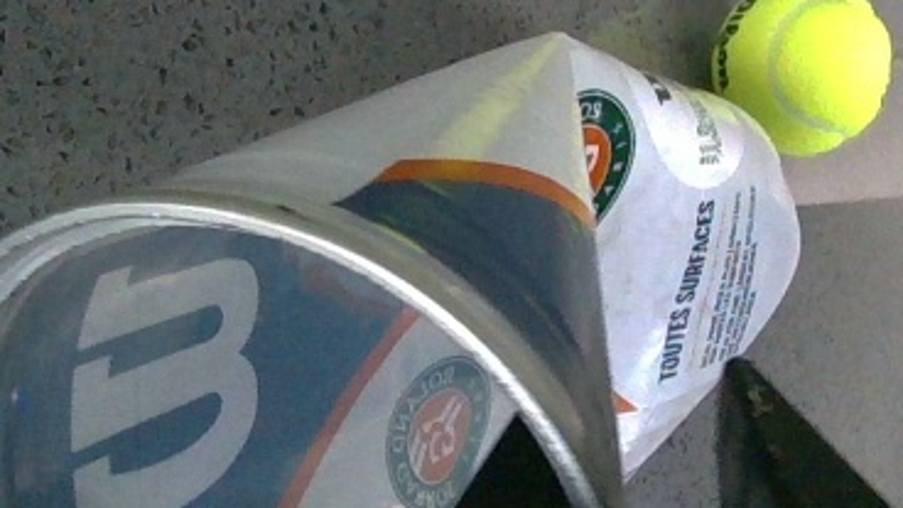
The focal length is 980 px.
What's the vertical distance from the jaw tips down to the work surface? Roughly 4.0 in.
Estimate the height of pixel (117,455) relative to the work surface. Roughly 1.1 in.
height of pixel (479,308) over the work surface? Roughly 4.0 in.
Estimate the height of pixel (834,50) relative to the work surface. Roughly 2.2 in.
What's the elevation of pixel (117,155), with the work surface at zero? Roughly 0.0 in.
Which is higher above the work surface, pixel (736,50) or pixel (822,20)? Pixel (822,20).
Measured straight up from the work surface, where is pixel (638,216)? Roughly 2.2 in.
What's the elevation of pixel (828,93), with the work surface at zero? Roughly 2.0 in.
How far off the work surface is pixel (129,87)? Roughly 0.0 in.
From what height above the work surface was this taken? Roughly 5.9 in.
